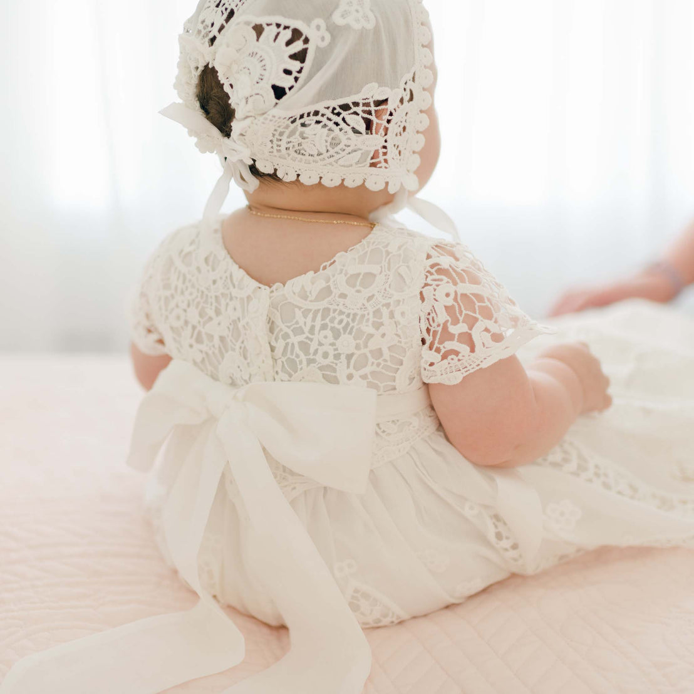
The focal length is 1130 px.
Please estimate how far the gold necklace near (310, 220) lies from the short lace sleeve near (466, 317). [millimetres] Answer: ~114 mm
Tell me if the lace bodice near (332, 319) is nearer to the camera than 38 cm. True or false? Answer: false
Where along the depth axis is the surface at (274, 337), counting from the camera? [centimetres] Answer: ~68.7 cm
